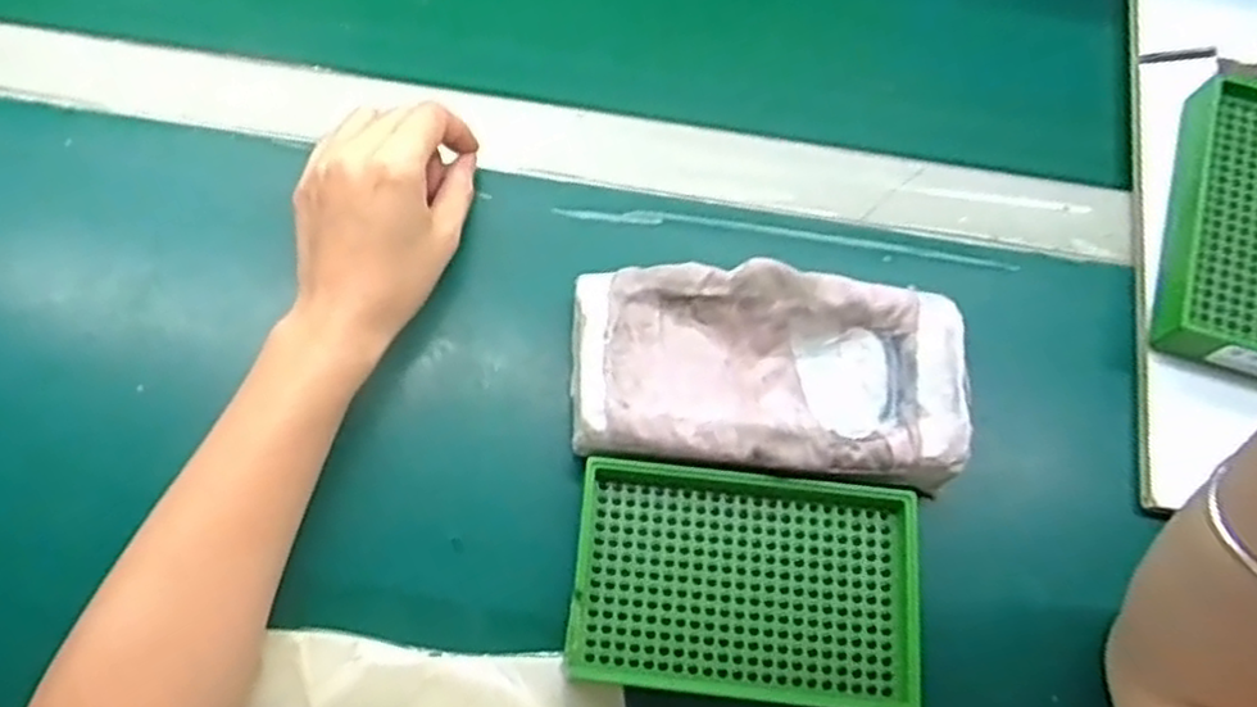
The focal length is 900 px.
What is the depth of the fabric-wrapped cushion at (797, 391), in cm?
39.5
